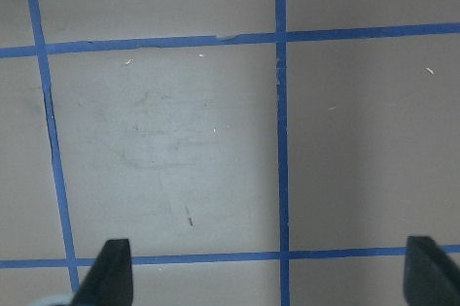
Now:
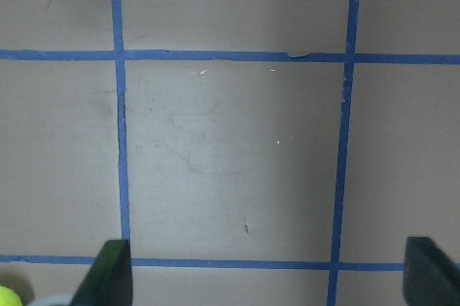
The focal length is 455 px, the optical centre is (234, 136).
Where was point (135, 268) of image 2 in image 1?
[82, 268]
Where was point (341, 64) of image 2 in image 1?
[273, 44]
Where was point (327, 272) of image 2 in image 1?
[277, 262]
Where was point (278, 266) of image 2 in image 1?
[227, 259]
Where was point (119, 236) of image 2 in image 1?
[60, 237]
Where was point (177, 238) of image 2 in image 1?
[120, 236]
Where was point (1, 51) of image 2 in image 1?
out of view
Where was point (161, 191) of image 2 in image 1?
[99, 189]
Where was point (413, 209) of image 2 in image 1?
[362, 192]
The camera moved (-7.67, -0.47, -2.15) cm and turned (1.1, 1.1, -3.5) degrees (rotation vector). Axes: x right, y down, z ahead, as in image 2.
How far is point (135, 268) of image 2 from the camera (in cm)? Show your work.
In image 1: (82, 268)
Lens distortion: small
Corrected for the turn = (82, 268) rotated by (-1.1, -1.1, 3.5) degrees = (63, 269)
Parallax in x = 63 − 135 = -72 px
Pixels from centre = 63 − 234 = -171 px
Depth = (focal length × move right − pixels from centre × move ahead) / parallax = (455 × (-7.67) − (-171) × (-2.15)) / (-72) = (-3489.85 − 367.65) / (-72) = -3857.5 / (-72) = 53.6 cm
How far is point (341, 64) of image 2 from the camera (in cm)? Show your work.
In image 1: (273, 44)
Lens distortion: small
Corrected for the turn = (273, 44) rotated by (-1.1, -1.1, 3.5) degrees = (269, 55)
Parallax in x = 269 − 341 = -72 px
Pixels from centre = 269 − 234 = 35 px
Depth = (focal length × move right − pixels from centre × move ahead) / parallax = (455 × (-7.67) − 35 × (-2.15)) / (-72) = (-3489.85 − (-75.25)) / (-72) = -3414.6 / (-72) = 47.4 cm
